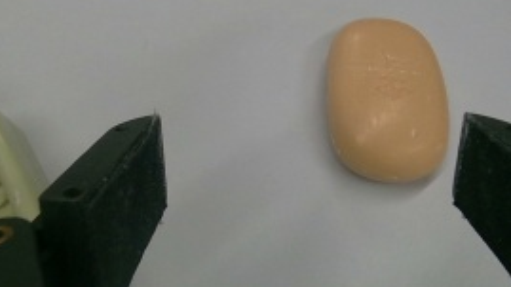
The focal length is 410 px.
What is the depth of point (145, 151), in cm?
8.5
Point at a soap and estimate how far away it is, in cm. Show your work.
Location: (386, 90)
Edge pixels: (327, 100), (447, 100)
Size in the image = 447 - 327 = 120 px
Actual size: about 5.5 cm
Depth = focal length * actual size / size in the image = 410 * 5.5 / 120 = 18.8 cm
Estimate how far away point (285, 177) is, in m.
0.190
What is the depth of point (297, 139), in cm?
20.1
